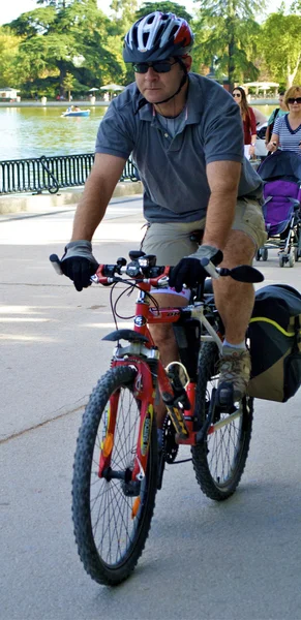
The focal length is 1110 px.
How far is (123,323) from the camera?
8180 millimetres

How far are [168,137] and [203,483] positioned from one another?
4.55 feet

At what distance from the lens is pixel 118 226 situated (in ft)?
49.0

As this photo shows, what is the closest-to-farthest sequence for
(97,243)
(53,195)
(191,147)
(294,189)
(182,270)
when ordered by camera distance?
(182,270)
(191,147)
(294,189)
(97,243)
(53,195)

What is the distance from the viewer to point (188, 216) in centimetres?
437

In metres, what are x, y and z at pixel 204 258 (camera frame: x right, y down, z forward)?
(0.17, -0.16, 3.48)

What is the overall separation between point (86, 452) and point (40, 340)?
434 centimetres

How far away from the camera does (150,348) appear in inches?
148

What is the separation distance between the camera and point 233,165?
403 centimetres

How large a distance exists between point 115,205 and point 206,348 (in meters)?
14.8

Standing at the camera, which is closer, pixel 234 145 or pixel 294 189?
pixel 234 145

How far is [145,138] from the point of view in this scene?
4191 millimetres

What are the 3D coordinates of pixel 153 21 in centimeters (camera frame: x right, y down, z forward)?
(1, -102, 392)

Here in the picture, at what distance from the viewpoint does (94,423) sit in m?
3.53

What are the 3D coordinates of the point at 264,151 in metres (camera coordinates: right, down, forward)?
(1.76, -2.46, 17.14)

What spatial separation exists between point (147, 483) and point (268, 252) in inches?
352

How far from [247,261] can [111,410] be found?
37.1 inches

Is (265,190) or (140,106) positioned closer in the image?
(140,106)

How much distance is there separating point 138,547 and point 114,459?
1.14 feet

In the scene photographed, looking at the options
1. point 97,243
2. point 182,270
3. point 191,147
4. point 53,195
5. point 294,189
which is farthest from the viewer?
point 53,195

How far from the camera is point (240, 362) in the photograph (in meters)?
4.41

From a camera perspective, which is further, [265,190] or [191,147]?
[265,190]

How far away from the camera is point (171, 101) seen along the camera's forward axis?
13.5 feet
